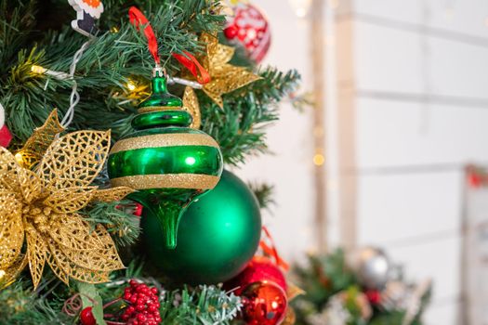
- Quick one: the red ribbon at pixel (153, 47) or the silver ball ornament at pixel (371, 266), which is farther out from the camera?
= silver ball ornament
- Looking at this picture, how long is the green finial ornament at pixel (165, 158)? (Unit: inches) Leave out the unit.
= 4.8
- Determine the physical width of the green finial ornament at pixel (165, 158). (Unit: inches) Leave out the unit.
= 3.0
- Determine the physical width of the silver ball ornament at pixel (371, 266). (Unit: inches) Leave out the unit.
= 2.7
